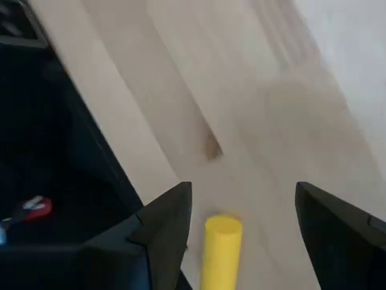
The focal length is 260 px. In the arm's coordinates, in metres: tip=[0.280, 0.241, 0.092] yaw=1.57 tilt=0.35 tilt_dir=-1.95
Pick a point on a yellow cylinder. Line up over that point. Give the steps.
Yellow cylinder: pixel (222, 249)
Going straight down, the gripper lands at: (274, 145)
Error right in the picture ≈ -0.032 m
Error up in the picture ≈ -0.079 m
Picture right, in the arm's axes = (cos(yaw), sin(yaw)) = (cos(1.57), sin(1.57)) = (0.001, 1.000)
Picture up, in the arm's axes = (-sin(yaw), cos(yaw)) = (-1.000, 0.001)
Move = error right * picture right + error up * picture up = -0.032 * (0.001, 1.000) + (-0.079) * (-1.000, 0.001) = (0.079, -0.032) m
Target = tip + move = (0.280, 0.241) + (0.079, -0.032) = (0.359, 0.209) m
Length of the move = sqrt(0.079^2 + (-0.032)^2) = 0.085 m
Lined up already (within 0.02 m)? 0.085 >= 0.02, so no
